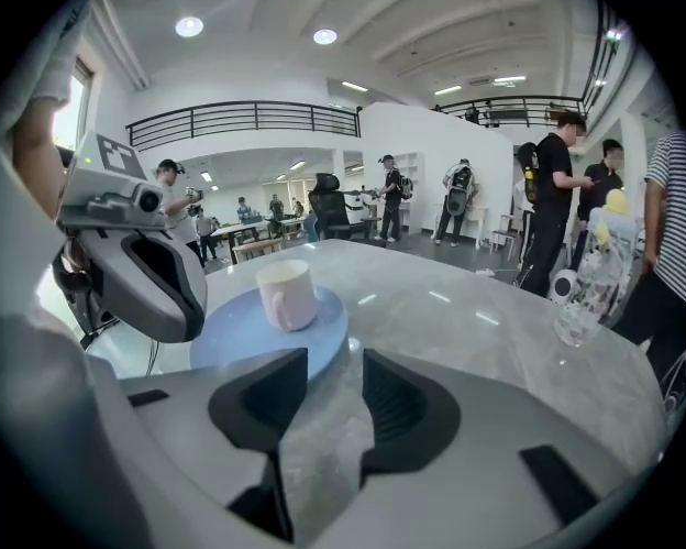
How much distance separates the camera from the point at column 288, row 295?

21.7 cm

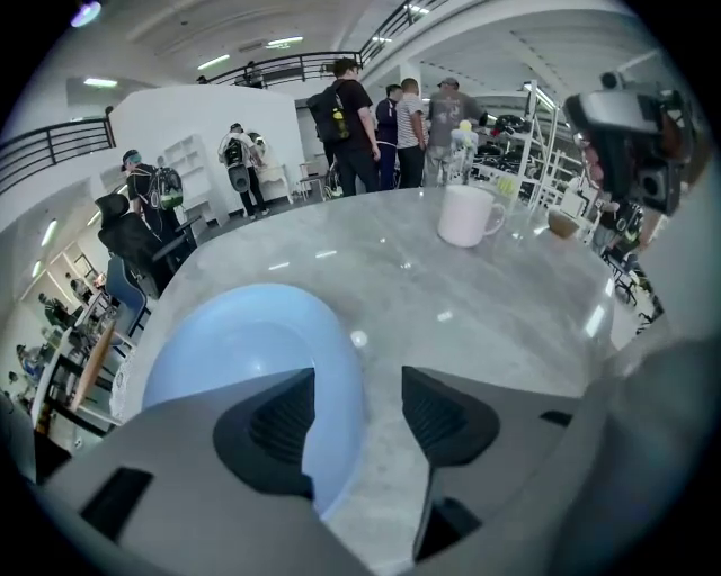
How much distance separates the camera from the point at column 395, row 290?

21.7 cm

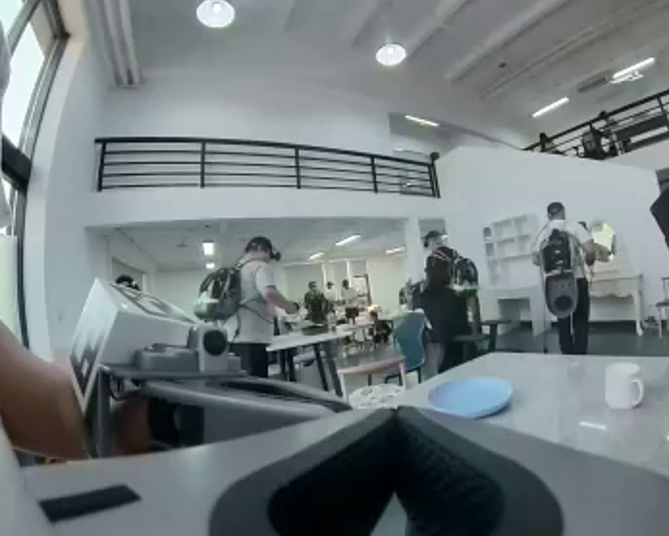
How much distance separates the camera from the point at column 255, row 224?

480.6 cm

